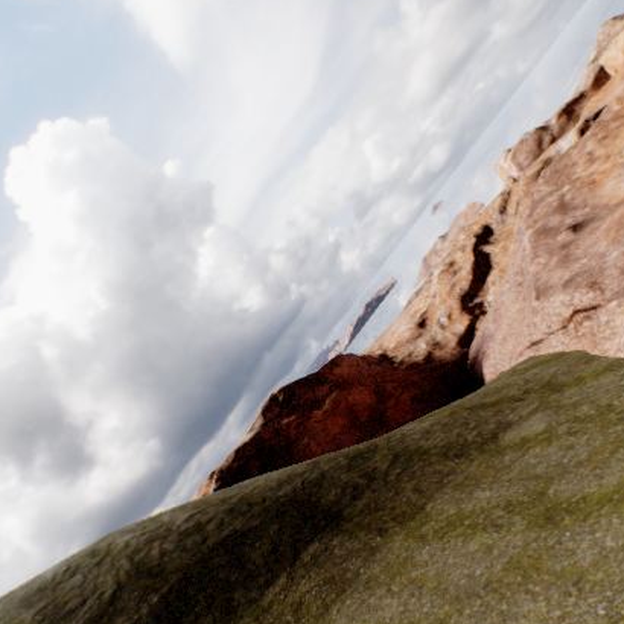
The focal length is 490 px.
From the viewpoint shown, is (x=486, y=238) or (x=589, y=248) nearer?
(x=589, y=248)

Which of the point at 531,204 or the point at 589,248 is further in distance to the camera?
the point at 531,204

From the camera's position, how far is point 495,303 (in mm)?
33504

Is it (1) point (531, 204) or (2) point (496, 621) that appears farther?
(1) point (531, 204)

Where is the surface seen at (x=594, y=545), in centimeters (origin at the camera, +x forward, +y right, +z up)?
(595, 361, -301)

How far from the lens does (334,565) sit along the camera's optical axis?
9920 mm

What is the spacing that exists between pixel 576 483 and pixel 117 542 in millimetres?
13450

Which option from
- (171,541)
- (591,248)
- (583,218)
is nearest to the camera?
(171,541)

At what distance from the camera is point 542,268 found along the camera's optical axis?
75.5 ft

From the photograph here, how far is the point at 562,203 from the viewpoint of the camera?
27.5 metres

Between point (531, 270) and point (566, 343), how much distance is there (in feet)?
27.9

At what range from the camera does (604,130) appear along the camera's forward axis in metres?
32.1

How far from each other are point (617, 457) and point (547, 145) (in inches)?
2758

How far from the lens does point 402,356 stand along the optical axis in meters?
42.9

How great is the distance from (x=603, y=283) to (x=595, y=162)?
648 inches

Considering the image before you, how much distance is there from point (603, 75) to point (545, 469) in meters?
72.6

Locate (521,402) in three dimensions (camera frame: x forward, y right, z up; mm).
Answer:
(14022, 6075, -2715)

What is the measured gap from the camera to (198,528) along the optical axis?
1335 centimetres

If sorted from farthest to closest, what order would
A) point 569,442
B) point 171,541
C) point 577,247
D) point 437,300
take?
1. point 437,300
2. point 577,247
3. point 171,541
4. point 569,442

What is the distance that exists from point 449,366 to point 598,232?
51.8 ft

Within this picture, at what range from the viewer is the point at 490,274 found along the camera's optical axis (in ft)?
140

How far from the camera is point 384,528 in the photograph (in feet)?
34.4

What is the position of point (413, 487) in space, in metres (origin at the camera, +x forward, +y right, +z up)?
(11.64, 2.51, -4.41)
